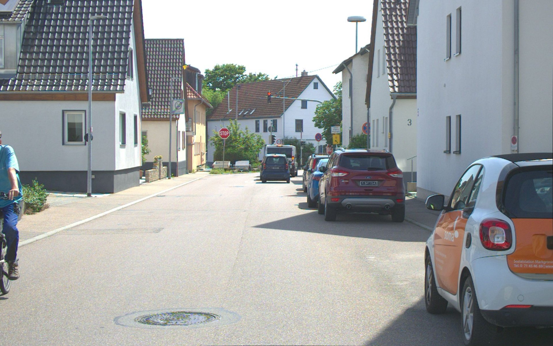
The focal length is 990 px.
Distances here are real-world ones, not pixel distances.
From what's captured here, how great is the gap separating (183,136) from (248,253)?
51.9m

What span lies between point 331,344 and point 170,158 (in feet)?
194

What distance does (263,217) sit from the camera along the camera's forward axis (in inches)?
939

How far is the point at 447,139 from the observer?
28333 millimetres

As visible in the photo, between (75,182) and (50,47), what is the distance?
555cm

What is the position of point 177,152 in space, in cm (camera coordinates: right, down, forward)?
(-656, -115, 6657)

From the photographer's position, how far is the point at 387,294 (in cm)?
1080

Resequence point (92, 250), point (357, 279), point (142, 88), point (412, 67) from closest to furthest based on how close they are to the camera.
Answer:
point (357, 279)
point (92, 250)
point (412, 67)
point (142, 88)

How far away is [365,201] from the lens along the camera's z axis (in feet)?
72.0

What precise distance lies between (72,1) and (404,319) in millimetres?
36152

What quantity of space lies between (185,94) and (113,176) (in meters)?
29.7

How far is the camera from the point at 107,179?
38.2 metres

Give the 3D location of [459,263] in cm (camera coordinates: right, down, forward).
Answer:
(154, 77, 819)

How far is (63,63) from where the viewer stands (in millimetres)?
38767

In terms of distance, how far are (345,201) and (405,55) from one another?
674 inches

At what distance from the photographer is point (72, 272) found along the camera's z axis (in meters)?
12.8

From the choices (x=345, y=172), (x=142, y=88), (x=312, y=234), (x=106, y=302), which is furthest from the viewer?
(x=142, y=88)

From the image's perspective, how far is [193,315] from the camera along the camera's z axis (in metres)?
9.29

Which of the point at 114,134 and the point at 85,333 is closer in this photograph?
the point at 85,333

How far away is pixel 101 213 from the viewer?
989 inches

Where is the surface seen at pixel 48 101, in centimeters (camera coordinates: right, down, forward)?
(-874, -259, 3806)

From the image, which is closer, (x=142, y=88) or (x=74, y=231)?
(x=74, y=231)
